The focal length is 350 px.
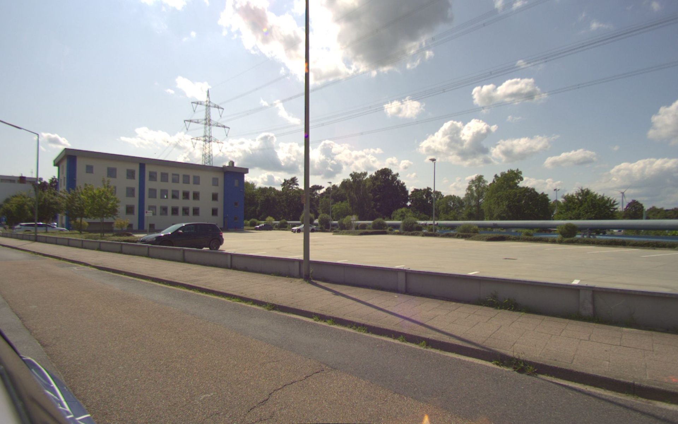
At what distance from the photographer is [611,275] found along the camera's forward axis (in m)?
10.4

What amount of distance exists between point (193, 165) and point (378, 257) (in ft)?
200

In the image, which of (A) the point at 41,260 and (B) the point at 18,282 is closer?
(B) the point at 18,282

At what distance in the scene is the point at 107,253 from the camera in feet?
54.4

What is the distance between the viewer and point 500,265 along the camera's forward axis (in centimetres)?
1321

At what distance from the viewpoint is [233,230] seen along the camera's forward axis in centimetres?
7249

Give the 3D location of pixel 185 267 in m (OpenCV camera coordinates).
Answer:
(-4.78, 1.77, 11.33)

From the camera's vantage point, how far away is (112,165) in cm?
5943

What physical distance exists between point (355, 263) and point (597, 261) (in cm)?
1047

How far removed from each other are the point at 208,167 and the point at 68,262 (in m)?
58.6

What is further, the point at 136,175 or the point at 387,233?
the point at 136,175

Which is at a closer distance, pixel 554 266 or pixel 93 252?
pixel 554 266

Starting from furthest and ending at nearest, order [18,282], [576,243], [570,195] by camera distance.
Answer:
1. [570,195]
2. [576,243]
3. [18,282]

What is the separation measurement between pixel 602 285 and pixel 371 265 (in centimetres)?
651

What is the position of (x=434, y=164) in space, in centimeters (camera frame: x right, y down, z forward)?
(1106, -494, 3865)

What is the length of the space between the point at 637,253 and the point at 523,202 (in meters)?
66.3

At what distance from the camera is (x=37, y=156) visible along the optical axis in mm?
27993

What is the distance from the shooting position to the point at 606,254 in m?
17.8

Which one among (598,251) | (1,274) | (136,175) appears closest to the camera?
(1,274)

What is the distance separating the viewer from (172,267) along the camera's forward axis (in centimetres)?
1143

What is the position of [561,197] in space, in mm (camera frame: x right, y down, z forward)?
(38017, -2169, 58675)

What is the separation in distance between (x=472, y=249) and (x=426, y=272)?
478 inches

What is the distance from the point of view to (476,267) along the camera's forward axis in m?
12.3
